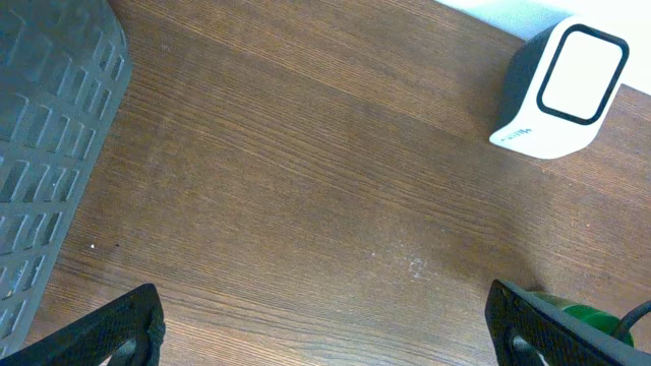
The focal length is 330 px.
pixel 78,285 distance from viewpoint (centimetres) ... 31.0
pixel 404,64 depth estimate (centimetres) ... 38.2
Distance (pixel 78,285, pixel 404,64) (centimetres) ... 40.7
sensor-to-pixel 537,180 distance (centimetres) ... 39.3
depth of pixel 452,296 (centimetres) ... 36.4
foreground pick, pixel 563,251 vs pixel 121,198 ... pixel 121,198
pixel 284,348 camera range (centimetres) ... 33.3
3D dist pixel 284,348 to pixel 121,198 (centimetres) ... 22.0
